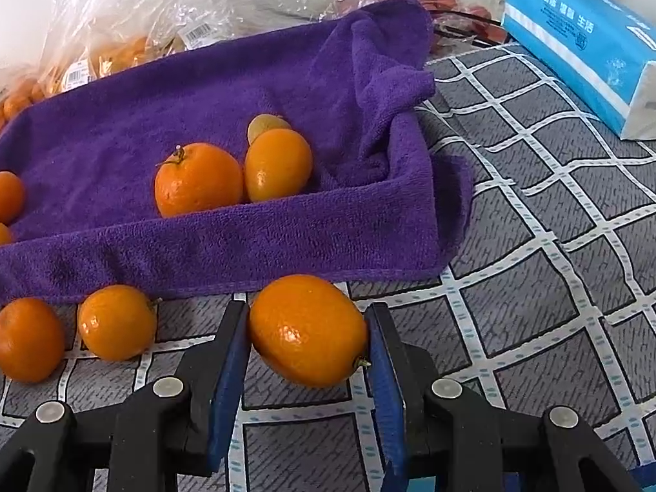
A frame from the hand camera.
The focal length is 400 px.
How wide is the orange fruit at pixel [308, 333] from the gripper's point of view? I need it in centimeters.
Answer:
roughly 3.4 centimeters
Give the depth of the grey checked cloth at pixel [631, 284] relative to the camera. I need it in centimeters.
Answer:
Around 11.7 centimeters.
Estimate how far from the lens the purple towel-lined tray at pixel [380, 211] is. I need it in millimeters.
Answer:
It's roughly 139 millimeters from the lens.
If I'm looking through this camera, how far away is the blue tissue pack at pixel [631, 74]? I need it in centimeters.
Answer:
Estimated at 14.9 centimeters.
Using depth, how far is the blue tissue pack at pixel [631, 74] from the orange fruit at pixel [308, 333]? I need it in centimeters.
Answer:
I'd say 20.7 centimeters.
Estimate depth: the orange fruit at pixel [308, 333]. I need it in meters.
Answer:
I'd say 0.099 meters.
